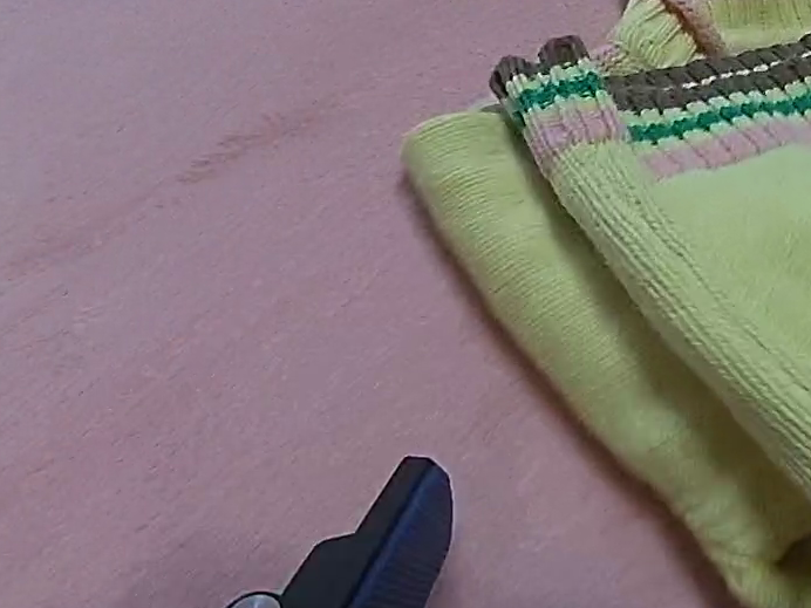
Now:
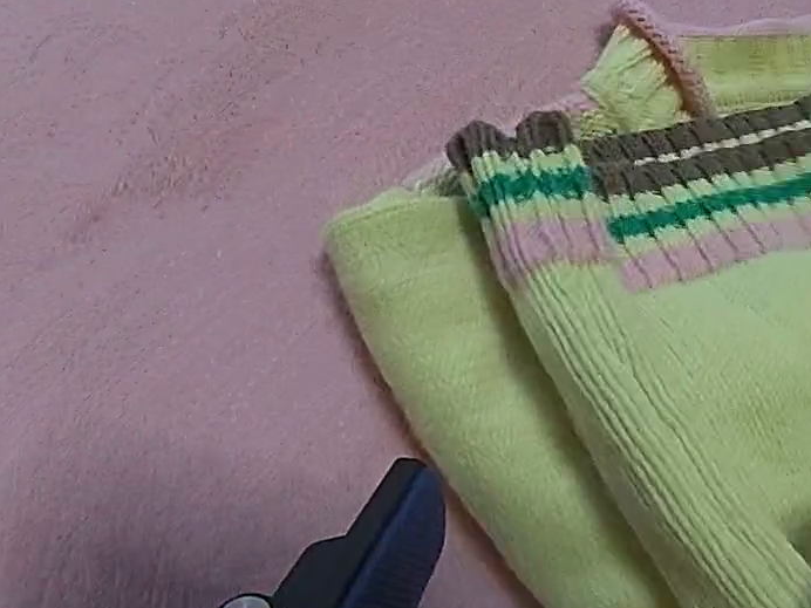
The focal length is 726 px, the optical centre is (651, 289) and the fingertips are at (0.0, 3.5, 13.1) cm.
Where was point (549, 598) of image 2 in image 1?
[613, 439]
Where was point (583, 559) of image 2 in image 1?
[640, 397]
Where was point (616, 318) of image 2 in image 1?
[635, 188]
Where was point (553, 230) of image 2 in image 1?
[571, 121]
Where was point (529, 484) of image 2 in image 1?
[586, 332]
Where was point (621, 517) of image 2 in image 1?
[670, 351]
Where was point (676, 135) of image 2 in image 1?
[695, 68]
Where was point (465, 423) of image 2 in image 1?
[530, 281]
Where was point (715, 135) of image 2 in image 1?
[729, 67]
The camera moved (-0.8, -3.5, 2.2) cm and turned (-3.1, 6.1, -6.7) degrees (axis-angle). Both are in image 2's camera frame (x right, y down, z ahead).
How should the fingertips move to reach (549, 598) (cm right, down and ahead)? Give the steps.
In image 1: (613, 439)
Lens distortion: too large to triangulate
Estimated depth ≈ 13.0 cm
Right of the camera ≈ -2.0 cm
Down from the camera ≈ 5.9 cm
From the fingertips = (right, down, depth) − fingertips = (-2.0, 5.9, 13.0) − (0.0, 3.5, 13.1) = (-2.0, 2.4, -0.1) cm
Between the fingers? no
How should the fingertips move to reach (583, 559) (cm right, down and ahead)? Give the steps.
In image 1: (640, 397)
Lens distortion: small
Corrected for the turn = (640, 397) rotated by (3.1, -6.1, 6.7) degrees = (552, 351)
Disparity in y = 351 − 559 = -208 px
Pixels from centre = 351 − 289 = 62 px
Depth = (focal length × move down − pixels from centre × move ahead) ÷ disparity = (726 × (-3.5) − 62 × 2.2) ÷ (-208) = (-2541 − 136.4) ÷ (-208) = -2677.4 ÷ (-208) = 12.9 cm
Right of the camera ≈ -1.3 cm
Down from the camera ≈ 5.1 cm
From the fingertips = (right, down, depth) − fingertips = (-1.3, 5.1, 12.9) − (0.0, 3.5, 13.1) = (-1.3, 1.6, -0.2) cm
Between the fingers? maybe
